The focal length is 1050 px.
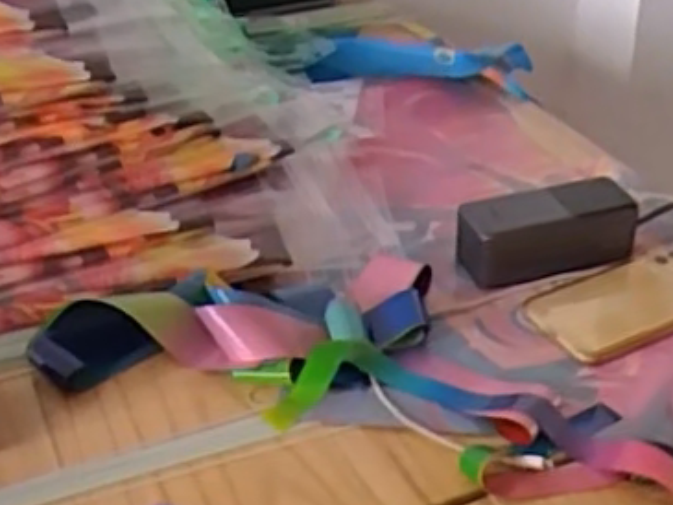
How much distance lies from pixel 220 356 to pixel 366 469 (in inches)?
5.43

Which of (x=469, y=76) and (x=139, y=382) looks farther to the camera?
(x=469, y=76)

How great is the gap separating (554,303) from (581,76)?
0.92 meters

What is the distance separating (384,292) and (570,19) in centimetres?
92.8

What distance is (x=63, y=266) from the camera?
30.09 inches

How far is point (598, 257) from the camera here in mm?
804

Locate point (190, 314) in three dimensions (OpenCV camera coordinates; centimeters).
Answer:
(-10.0, 4.2, 72.1)

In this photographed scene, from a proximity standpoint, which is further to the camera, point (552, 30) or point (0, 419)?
point (552, 30)

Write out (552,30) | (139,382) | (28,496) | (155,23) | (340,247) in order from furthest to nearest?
(552,30) → (155,23) → (340,247) → (139,382) → (28,496)

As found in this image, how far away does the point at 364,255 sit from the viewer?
0.81 m

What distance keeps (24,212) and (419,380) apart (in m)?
0.33

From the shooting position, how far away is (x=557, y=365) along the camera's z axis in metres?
0.70

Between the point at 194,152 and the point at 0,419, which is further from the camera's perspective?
the point at 194,152

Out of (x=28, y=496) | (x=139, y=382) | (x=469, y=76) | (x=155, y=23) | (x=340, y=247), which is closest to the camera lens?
(x=28, y=496)

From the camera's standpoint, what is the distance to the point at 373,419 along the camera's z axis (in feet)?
2.20

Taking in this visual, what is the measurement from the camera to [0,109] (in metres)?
0.82

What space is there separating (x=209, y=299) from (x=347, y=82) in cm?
41.8

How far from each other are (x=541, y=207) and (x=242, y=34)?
41.8 cm

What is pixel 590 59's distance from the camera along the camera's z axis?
1593mm

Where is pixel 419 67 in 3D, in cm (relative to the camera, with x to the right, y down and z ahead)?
(8.4, -18.7, 105.9)

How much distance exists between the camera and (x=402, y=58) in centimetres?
106.4

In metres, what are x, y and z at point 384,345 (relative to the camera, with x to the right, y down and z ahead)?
(0.032, 0.063, 0.714)

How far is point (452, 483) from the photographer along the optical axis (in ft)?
2.03
